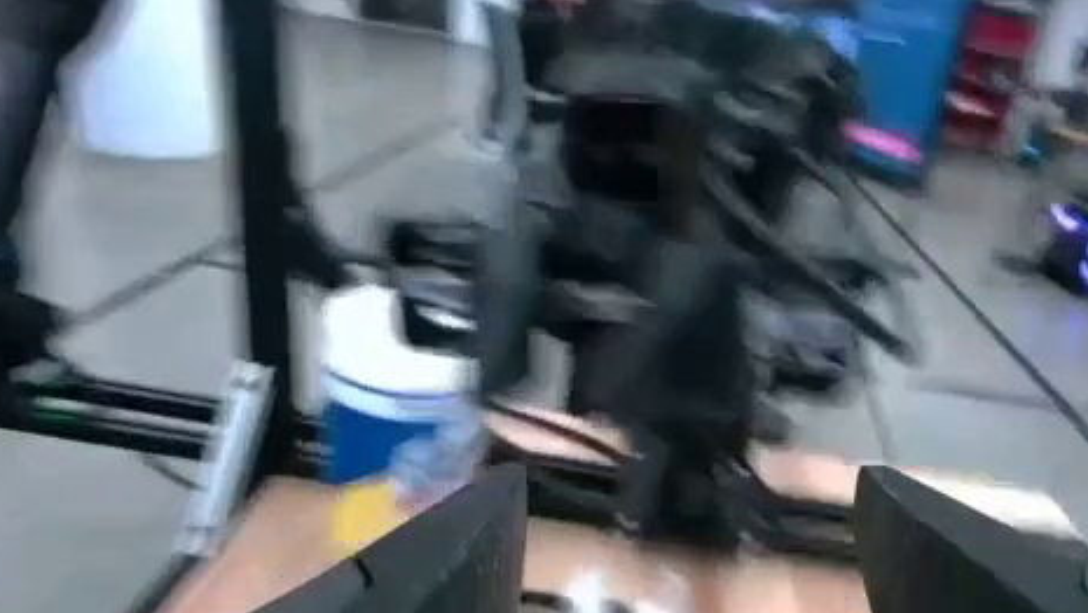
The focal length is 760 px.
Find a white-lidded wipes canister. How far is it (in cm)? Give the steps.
Pixel: (403, 424)
Edges: (322, 417), (477, 414)
Span in pixels = √((477 - 322)² + (417 - 414)²) = 155 px
True span ≈ 9.6 cm
Depth = focal length × true span / span in pixels = 760 × 9.6 / 155 = 47.1 cm
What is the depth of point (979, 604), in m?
0.07
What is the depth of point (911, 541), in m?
0.09
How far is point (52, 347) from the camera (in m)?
0.67
